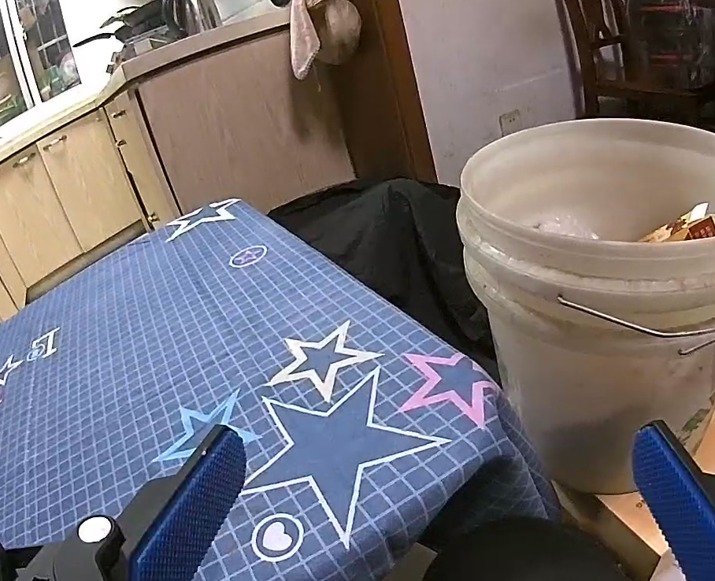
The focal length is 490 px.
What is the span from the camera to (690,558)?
66 mm

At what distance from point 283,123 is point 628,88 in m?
0.99

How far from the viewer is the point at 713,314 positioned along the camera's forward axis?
8.62 inches

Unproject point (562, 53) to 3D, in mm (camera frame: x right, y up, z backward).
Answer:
(629, 765, -1307)

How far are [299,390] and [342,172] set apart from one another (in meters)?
1.13

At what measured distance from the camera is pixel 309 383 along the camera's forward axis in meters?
0.30

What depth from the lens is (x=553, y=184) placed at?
423 millimetres

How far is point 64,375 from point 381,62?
0.93 m

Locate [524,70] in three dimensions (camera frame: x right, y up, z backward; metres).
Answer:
(0.465, 0.644, -1.240)

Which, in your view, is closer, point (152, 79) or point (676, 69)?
point (152, 79)

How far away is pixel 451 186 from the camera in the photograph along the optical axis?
1180mm

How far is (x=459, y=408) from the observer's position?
0.25 metres

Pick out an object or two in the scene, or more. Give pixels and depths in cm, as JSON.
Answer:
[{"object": "blue tablecloth", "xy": [147, 379], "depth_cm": 34.9}]

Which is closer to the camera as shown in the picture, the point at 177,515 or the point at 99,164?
the point at 177,515

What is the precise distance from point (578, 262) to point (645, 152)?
22.1cm

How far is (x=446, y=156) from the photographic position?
1173mm

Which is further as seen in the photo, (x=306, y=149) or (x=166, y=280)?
(x=306, y=149)

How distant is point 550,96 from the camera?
133.5 cm
